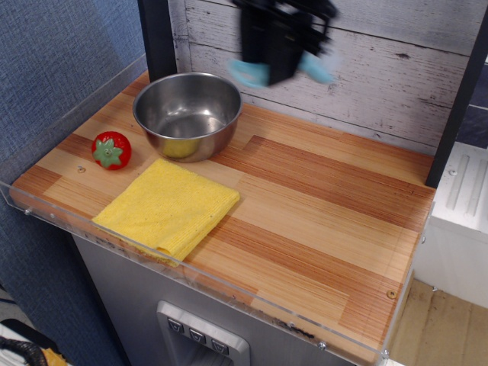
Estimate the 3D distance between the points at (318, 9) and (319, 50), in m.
0.025
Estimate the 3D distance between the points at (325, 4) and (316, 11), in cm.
1.3
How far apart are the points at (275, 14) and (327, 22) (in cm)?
4.5
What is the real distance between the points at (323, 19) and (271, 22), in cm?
3.8
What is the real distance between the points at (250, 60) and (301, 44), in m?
0.058
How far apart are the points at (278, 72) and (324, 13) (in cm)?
5.8
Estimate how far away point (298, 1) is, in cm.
29.1
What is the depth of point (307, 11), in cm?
28.6
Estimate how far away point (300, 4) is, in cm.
28.8
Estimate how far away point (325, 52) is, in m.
0.301
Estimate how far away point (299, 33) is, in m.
0.304
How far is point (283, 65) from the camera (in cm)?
33.3
